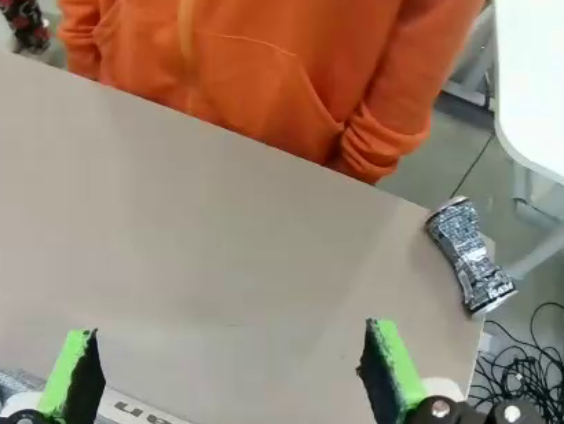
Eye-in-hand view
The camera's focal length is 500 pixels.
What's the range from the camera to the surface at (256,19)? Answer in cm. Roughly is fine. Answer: 45 centimetres
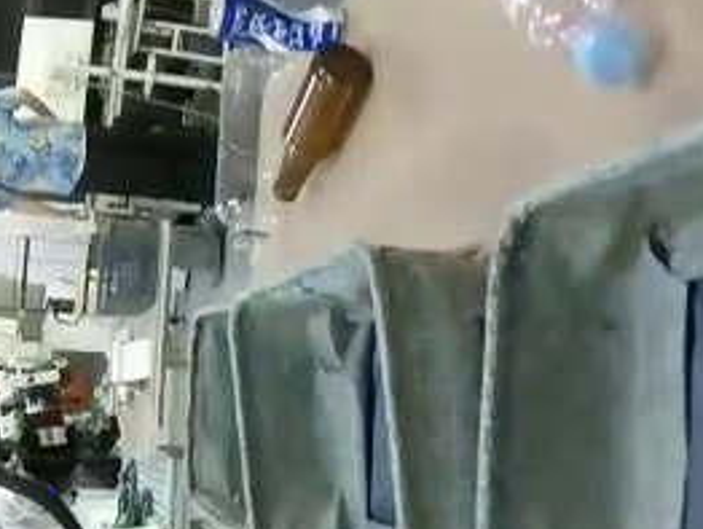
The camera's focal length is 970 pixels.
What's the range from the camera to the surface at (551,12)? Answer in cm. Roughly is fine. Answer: 49 centimetres
